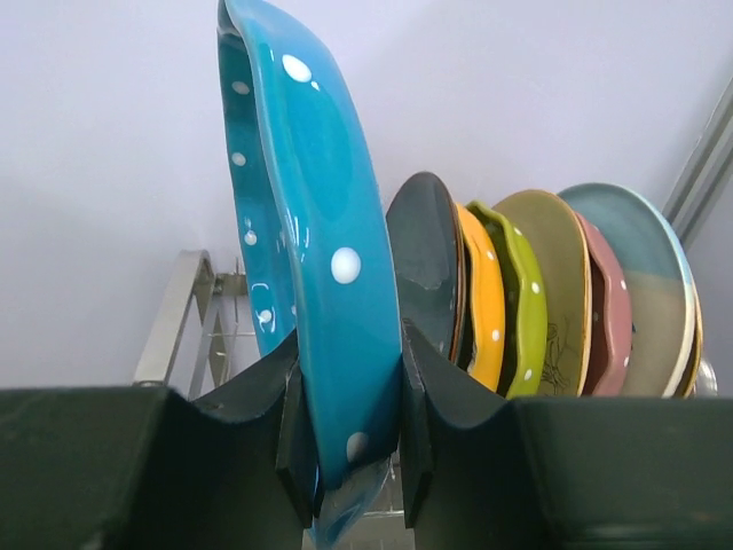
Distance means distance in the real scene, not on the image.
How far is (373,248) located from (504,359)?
20.3cm

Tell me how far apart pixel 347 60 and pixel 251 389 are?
328 millimetres

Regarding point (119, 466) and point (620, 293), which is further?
point (620, 293)

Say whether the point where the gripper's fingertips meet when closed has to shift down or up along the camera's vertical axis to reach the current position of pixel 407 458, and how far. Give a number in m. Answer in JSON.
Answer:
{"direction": "down", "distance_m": 0.023}

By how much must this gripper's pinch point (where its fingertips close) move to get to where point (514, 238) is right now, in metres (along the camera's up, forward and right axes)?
(0.041, 0.141, 0.098)

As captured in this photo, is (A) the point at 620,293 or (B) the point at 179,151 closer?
(A) the point at 620,293

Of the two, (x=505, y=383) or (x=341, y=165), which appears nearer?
(x=341, y=165)

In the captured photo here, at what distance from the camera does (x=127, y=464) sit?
0.108 feet

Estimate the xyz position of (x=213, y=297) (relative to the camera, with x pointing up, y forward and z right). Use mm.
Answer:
(-22, 437, -151)

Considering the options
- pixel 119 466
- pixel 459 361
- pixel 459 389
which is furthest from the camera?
pixel 459 361

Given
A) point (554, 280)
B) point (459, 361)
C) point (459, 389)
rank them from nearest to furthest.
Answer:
point (459, 389), point (459, 361), point (554, 280)

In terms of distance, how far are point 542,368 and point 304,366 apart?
22.1cm

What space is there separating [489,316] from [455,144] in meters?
0.21

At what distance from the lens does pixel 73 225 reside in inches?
15.53

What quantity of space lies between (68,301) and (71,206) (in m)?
0.11

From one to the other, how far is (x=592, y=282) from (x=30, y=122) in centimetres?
42.2

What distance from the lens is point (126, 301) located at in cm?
45.2

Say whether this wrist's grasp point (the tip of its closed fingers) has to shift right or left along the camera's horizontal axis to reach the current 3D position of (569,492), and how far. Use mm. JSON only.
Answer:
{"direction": "right", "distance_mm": 17}

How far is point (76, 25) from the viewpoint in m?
0.31

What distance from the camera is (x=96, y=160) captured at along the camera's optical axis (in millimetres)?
364

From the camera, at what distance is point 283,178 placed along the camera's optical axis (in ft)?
0.29

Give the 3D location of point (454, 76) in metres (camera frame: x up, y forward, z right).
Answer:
(0.167, 0.376, 0.072)

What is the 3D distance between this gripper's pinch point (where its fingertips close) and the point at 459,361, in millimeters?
131

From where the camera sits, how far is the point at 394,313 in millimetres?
101

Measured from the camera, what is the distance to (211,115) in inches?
14.12

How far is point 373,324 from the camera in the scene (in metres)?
0.10

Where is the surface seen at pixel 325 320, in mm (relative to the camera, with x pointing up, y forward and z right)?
(-9, 93, -9)
